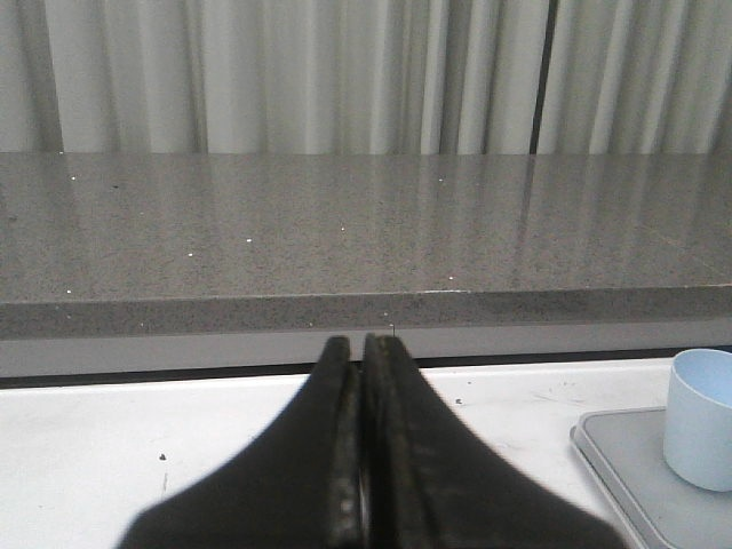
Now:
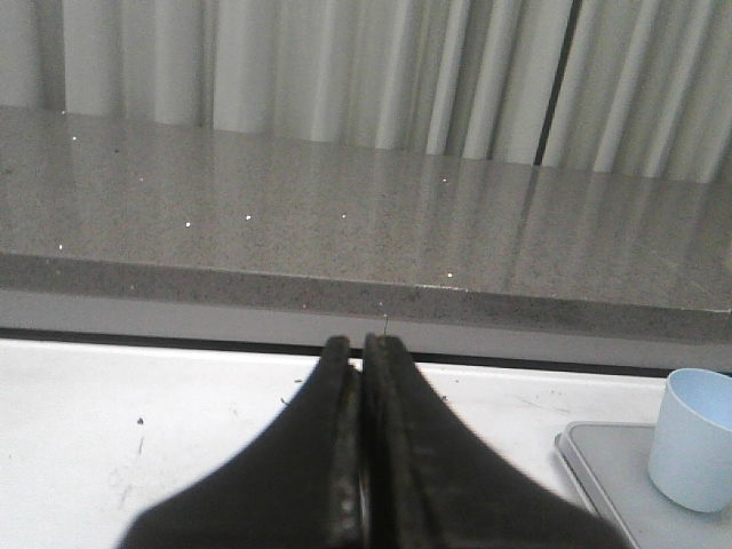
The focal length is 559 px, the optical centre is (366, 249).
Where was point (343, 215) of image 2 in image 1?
[342, 228]
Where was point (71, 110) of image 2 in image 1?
[68, 149]
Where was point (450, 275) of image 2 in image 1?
[451, 277]
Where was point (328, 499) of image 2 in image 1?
on the gripper
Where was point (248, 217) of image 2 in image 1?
[249, 240]
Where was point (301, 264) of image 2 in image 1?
[304, 283]
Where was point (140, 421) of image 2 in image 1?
[162, 457]
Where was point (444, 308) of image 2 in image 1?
[449, 311]
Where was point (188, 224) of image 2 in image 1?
[190, 254]
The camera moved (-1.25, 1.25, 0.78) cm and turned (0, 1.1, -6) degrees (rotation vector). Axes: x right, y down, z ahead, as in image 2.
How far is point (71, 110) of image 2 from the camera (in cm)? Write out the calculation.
Match in image 1: (68, 149)
Lens distortion: small
With the camera's turn undone = (68, 149) rotated by (0, -1.1, 6) degrees = (66, 116)
Parallax in y = 116 - 110 = 6 px, too small to triangulate
Estimated depth ≈ 112.3 cm
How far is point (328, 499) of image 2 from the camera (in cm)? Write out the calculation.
Match in image 1: it moves with the camera, so can't triangulate
Estimated depth ≈ 6.3 cm
